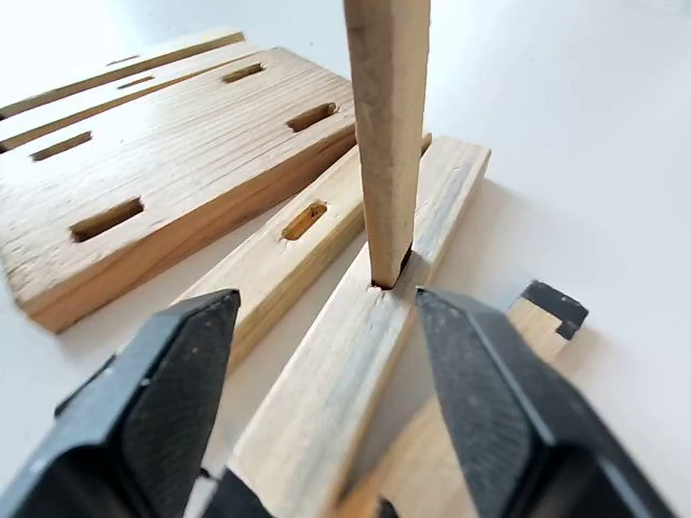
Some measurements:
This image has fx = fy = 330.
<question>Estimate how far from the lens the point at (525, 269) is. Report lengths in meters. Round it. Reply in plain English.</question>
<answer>The point at (525, 269) has a depth from the camera of 0.17 meters.</answer>
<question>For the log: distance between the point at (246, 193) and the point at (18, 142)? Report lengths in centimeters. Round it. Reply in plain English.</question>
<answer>Measured point to point, the point at (246, 193) and the point at (18, 142) are 16 centimeters apart.</answer>
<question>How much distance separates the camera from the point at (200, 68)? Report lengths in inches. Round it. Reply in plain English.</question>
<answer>The point at (200, 68) sits 10 inches from the camera.</answer>
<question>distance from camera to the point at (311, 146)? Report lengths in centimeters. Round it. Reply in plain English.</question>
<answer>The point at (311, 146) has a depth from the camera of 19 centimeters.</answer>
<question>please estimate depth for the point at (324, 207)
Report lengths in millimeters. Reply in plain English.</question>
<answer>The point at (324, 207) sits 168 millimeters from the camera.</answer>
